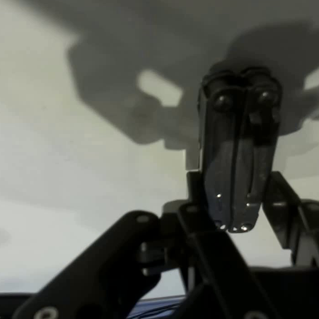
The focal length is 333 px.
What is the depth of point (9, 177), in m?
0.17
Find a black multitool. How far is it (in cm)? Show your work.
Position in the image: (237, 142)
Edges: (200, 145), (274, 152)
Span in pixels = √((274 − 200)² + (152 − 145)²) = 74 px
Real span ≈ 3.2 cm
Distance from the camera = focal length × real span ÷ span in pixels = 333 × 3.2 ÷ 74 = 14.4 cm
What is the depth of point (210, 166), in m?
0.15
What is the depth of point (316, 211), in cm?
12.4
